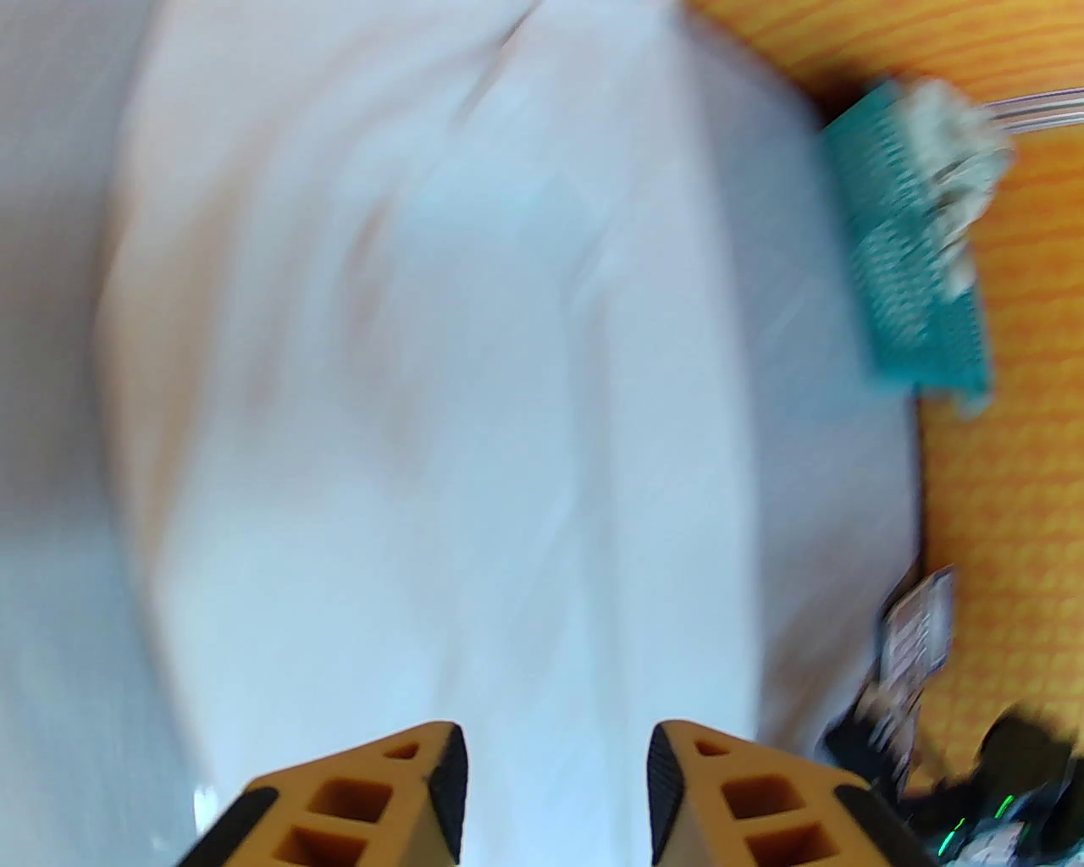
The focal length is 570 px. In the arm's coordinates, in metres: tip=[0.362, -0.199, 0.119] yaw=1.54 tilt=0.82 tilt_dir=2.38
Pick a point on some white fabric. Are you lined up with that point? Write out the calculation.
White fabric: pixel (427, 399)
Where the gripper would land if it went straight down: (327, 613)
Offset right in the picture ~ 0.038 m
Offset up in the picture ~ 0.076 m
Picture right, in the arm's axes = (cos(yaw), sin(yaw)) = (cos(1.54), sin(1.54)) = (0.031, 1.000)
Picture up, in the arm's axes = (-sin(yaw), cos(yaw)) = (-1.000, 0.031)
Move = offset right * picture right + offset up * picture up = 0.038 * (0.031, 1.000) + 0.076 * (-1.000, 0.031) = (-0.075, 0.040) m
Goal = tip + move = (0.362, -0.199) + (-0.075, 0.040) = (0.287, -0.159) m
Distance to move = sqrt((-0.075)**2 + 0.040**2) = 0.085 m
Lined up (within 0.02 m)? 0.085 >= 0.02, so no
